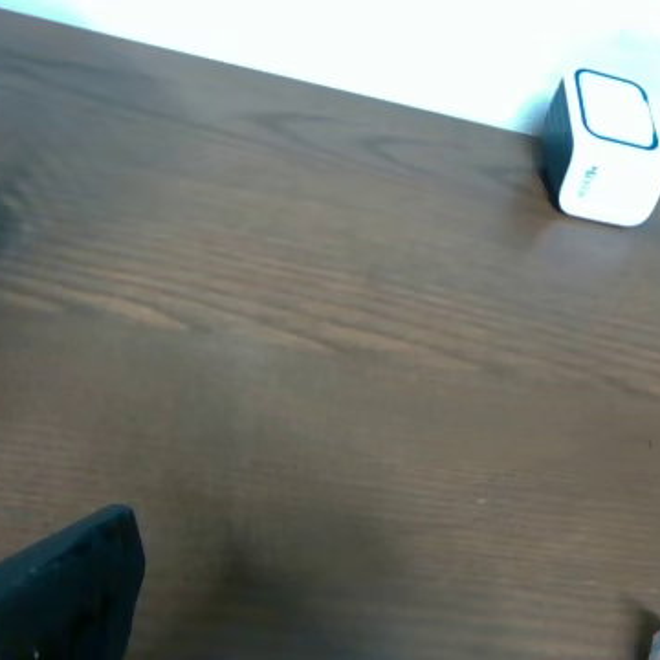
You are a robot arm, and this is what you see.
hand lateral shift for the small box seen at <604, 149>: 14.7 cm to the right
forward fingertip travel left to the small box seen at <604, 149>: 41.9 cm
